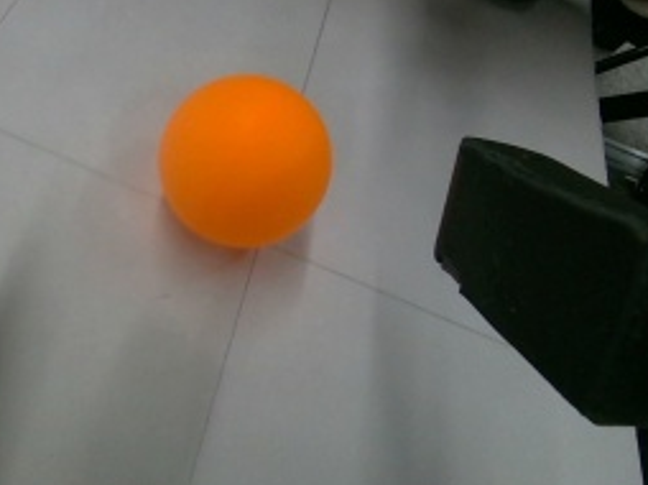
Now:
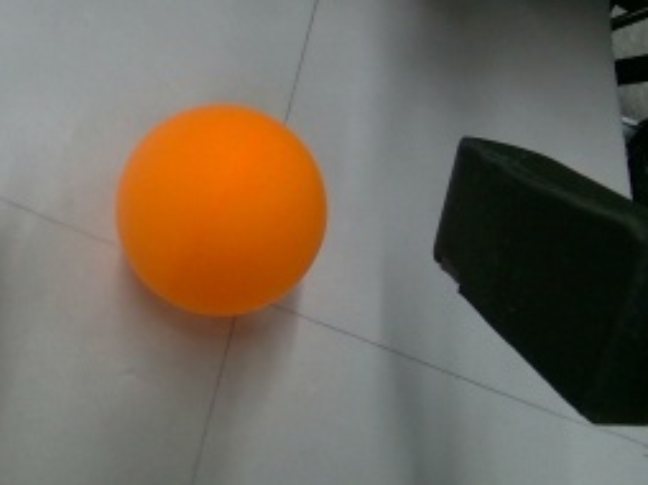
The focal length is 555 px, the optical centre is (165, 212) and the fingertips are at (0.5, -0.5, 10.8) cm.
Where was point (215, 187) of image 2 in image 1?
[241, 135]
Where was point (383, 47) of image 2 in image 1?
[388, 50]
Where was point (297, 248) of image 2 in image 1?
[305, 195]
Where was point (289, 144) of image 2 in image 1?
[304, 108]
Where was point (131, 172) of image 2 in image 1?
[173, 126]
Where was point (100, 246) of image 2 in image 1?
[142, 197]
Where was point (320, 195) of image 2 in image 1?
[326, 153]
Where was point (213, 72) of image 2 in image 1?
[237, 64]
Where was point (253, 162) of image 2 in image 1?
[273, 116]
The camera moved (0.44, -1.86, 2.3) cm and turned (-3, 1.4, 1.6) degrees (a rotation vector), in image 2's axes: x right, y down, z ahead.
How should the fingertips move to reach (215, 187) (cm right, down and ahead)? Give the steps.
In image 1: (241, 135)
Lens distortion: small
Corrected for the turn = (241, 135) rotated by (3, -1.4, -1.6) degrees = (225, 103)
Disparity in y = 103 - 187 = -84 px
Pixels from centre = 103 - 212 = -109 px
Depth = (focal length × move down - pixels from centre × move ahead) / disparity = (555 × (-1.86) - (-109) × 2.3) / (-84) = (-1032.3 - (-250.7)) / (-84) = -781.6 / (-84) = 9.3 cm
Right of the camera = (x - centre x) × depth / focal length = (215 - 165) × 9.3 / 555 = 0.8 cm
Down from the camera = (y - centre y) × depth / focal length = (187 - 212) × 9.3 / 555 = -0.4 cm
Offset = (right, down, depth) - fingertips = (0.8, -0.4, 9.3) - (0.5, -0.5, 10.8) = (0.3, 0.1, -1.5) cm
Would the fingertips close on that exact spot? yes
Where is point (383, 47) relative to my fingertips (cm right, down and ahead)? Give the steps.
In image 1: (388, 50)
Lens distortion: small
Corrected for the turn = (388, 50) rotated by (3, -1.4, -1.6) degrees = (371, 14)
Disparity in y = 14 - 47 = -33 px
Pixels from centre = 14 - 212 = -198 px
Depth = (focal length × move down - pixels from centre × move ahead) / disparity = (555 × (-1.86) - (-198) × 2.3) / (-33) = (-1032.3 - (-455.4)) / (-33) = -576.9 / (-33) = 17.5 cm
Right of the camera = (x - centre x) × depth / focal length = (383 - 165) × 17.5 / 555 = 6.9 cm
Down from the camera = (y - centre y) × depth / focal length = (47 - 212) × 17.5 / 555 = -5.2 cm
Offset = (right, down, depth) - fingertips = (6.9, -5.2, 17.5) - (0.5, -0.5, 10.8) = (6.4, -4.7, 6.7) cm
Would the fingertips close on that exact spot? no
